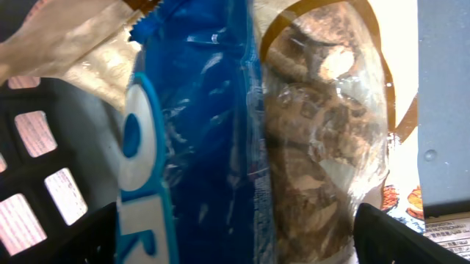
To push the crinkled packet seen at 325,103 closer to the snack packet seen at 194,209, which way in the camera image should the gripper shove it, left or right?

left

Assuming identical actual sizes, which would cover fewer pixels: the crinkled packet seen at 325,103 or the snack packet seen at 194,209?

the crinkled packet

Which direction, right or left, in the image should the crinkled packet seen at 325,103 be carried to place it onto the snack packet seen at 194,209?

left

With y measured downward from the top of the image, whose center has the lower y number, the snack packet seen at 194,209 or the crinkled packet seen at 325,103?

the crinkled packet

